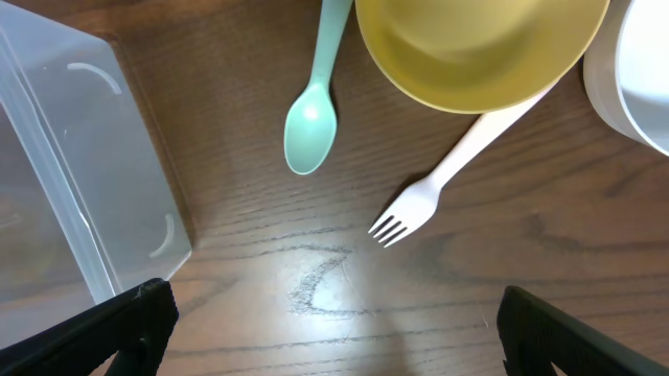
The white bowl seen at column 638, row 53: how far in front of the fingers, along the direction the hand points? A rough figure will do. 14 cm
How far left or right should I steer the arm to line up with the white bowl seen at column 638, row 53? A rough figure will do. Right: 18 cm
Teleop question: on the wrist feed, do I drive up or down to aim at the white bowl seen at column 638, row 53? Up
